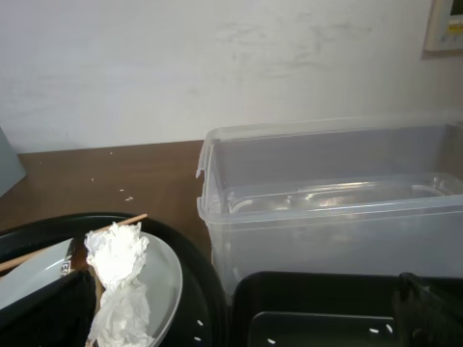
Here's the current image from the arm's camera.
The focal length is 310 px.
gripper pushed 10 inches where it points... still short of the chopstick at [12, 263]? Yes or no?

No.

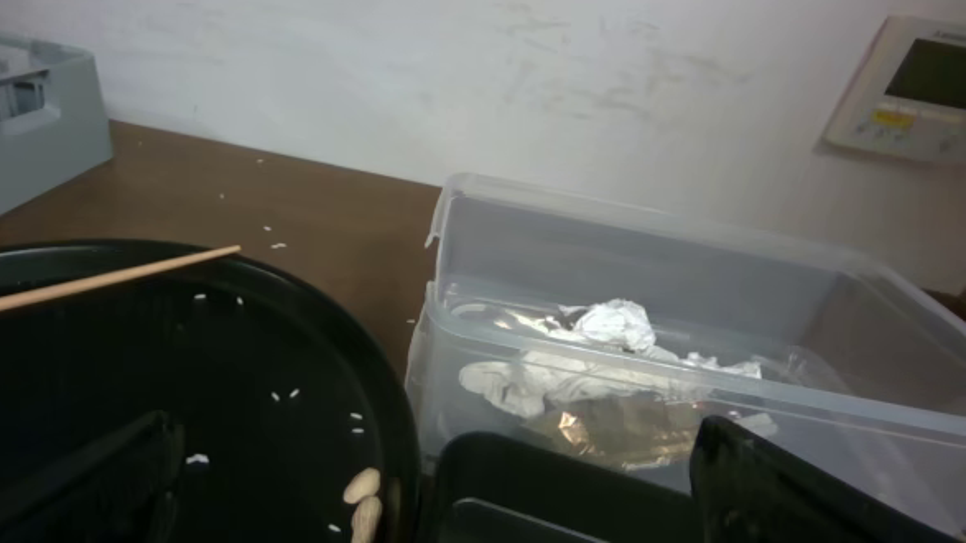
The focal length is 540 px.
gripper pushed 5.2 inches where it points... still short of the chopstick at [38, 295]? Yes or no?

Yes.

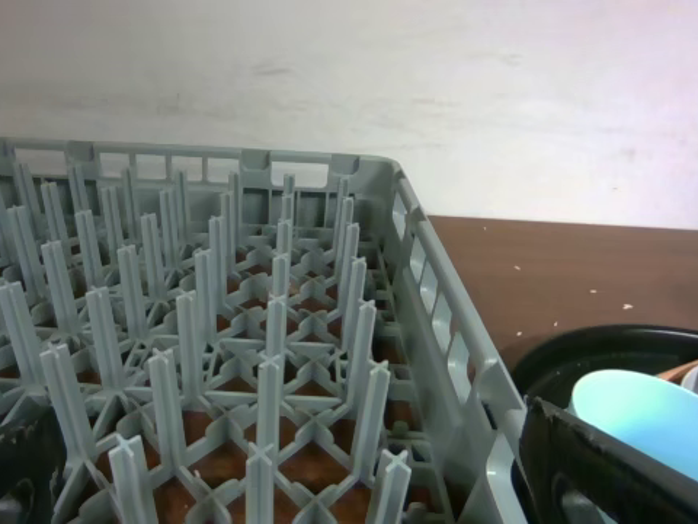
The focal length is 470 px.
gripper pushed 10 inches where it points... still short of the blue cup? Yes or no?

No.

